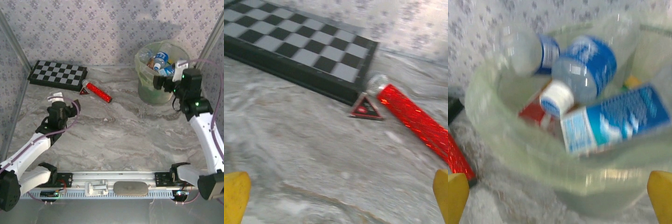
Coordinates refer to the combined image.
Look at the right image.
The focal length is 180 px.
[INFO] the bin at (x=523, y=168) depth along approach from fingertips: 5.3 cm
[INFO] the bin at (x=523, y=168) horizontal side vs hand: Left
